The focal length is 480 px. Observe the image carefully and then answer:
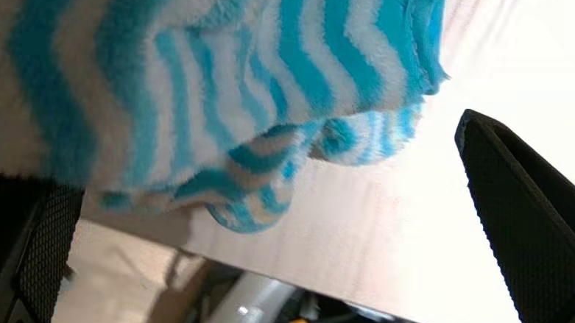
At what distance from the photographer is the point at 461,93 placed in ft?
0.895

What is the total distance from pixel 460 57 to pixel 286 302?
2.163 feet

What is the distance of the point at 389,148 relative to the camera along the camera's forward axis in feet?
0.827

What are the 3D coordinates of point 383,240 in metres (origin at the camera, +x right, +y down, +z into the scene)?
(0.053, 0.044, 0.274)

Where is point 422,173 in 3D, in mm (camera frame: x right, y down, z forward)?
(74, 6, 274)

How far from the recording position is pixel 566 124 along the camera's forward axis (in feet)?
0.965

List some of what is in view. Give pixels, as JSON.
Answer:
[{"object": "cloth", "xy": [176, 28]}]

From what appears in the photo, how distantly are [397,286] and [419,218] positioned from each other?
0.041 metres

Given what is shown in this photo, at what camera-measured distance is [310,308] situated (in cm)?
88.4

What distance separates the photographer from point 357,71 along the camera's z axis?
140 millimetres

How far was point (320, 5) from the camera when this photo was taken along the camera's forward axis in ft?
0.442

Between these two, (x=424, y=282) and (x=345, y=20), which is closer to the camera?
(x=345, y=20)

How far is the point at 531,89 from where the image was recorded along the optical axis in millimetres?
285

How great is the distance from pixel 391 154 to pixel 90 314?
0.934m

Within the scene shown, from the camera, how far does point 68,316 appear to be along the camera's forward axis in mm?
981

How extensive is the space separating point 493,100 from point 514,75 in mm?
19

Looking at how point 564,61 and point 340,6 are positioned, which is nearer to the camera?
point 340,6

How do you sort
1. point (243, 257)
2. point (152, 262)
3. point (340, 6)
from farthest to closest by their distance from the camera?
point (152, 262)
point (243, 257)
point (340, 6)
